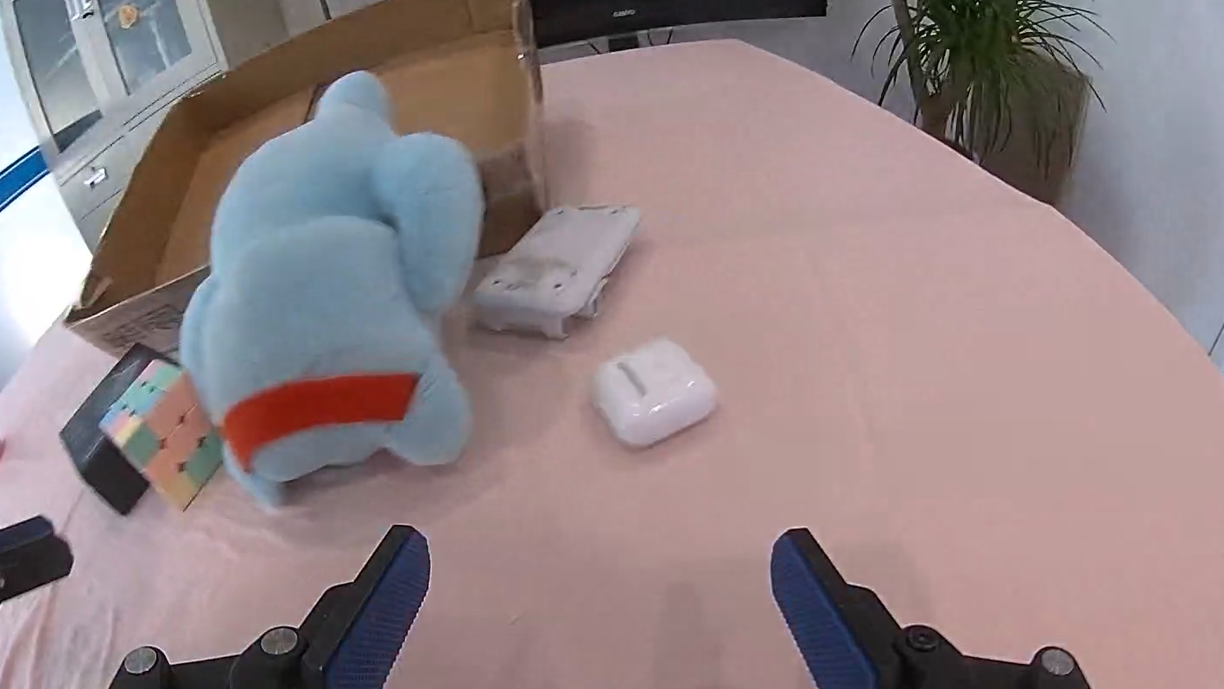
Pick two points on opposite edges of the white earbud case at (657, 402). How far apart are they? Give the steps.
True span ≈ 3.9 cm
Endpoints: (632, 350), (674, 435)
Apparent span = √((674 − 632)² + (435 − 350)²) = 95 px
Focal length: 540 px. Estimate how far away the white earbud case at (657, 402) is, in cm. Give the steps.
Depth = focal length × true span ÷ apparent span = 540 × 3.9 ÷ 95 = 22.2 cm
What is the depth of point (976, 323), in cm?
22.7
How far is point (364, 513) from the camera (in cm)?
21.4
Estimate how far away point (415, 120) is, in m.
0.38
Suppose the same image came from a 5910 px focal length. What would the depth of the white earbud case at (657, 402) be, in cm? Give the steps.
Depth = focal length × true span ÷ apparent span = 5910 × 3.9 ÷ 95 = 242.6 cm
